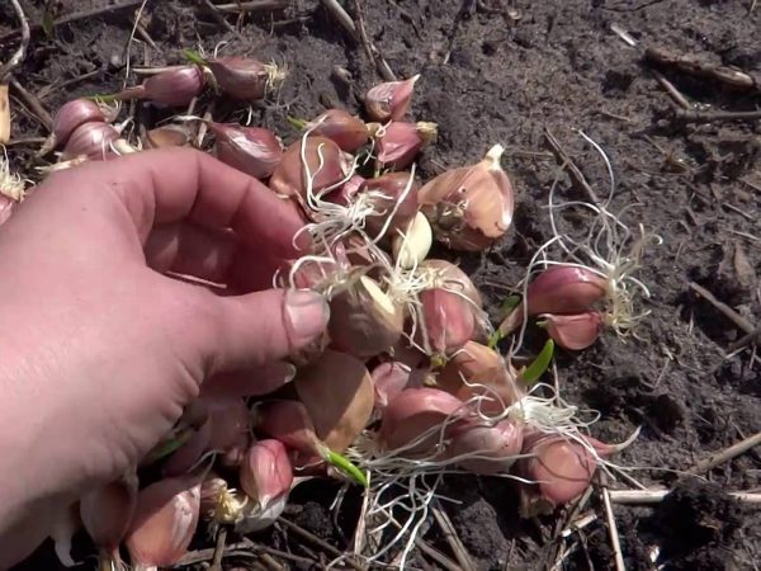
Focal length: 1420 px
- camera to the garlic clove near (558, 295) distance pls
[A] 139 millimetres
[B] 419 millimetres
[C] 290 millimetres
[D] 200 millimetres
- B
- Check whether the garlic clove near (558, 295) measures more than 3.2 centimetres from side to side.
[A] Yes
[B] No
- B
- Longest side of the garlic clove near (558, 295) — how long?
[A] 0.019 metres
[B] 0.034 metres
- B
